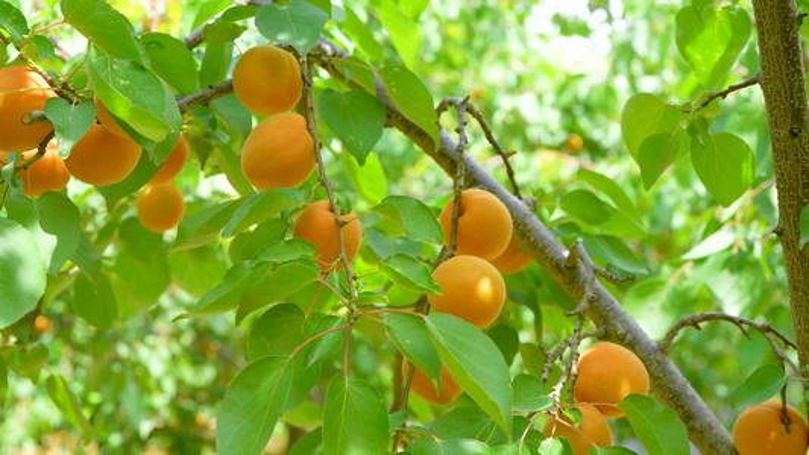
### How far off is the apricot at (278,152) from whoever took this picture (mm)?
The depth is 746 mm.

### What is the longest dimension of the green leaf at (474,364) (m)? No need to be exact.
Best guess, 0.07 m.

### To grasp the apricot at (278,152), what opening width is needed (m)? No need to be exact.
I'd say 0.05 m.

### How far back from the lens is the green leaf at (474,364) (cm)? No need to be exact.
Approximately 57 cm.

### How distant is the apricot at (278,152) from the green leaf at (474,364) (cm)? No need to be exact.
My estimate is 24 cm.

